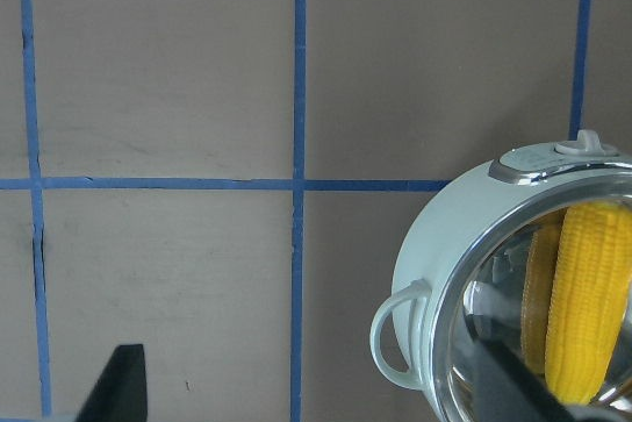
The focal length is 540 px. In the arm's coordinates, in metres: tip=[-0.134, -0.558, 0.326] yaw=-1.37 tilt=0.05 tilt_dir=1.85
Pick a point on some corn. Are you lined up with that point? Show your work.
Corn: at (594, 257)
Where the gripper would land: (293, 185)
Gap right in the picture ≈ 0.216 m
Gap up in the picture ≈ -0.039 m
Picture right, in the arm's axes = (cos(yaw), sin(yaw)) = (cos(-1.37), sin(-1.37)) = (0.199, -0.980)
Picture up, in the arm's axes = (-sin(yaw), cos(yaw)) = (0.980, 0.199)
Move = gap right × picture right + gap up × picture up = 0.216 × (0.199, -0.980) + (-0.039) × (0.980, 0.199) = (0.005, -0.219) m
Target = tip + move = (-0.134, -0.558) + (0.005, -0.219) = (-0.129, -0.777) m
Distance to move = √(0.005² + (-0.219)²) = 0.219 m
Lined up (within 0.02 m)? 0.219 ≥ 0.02, so no
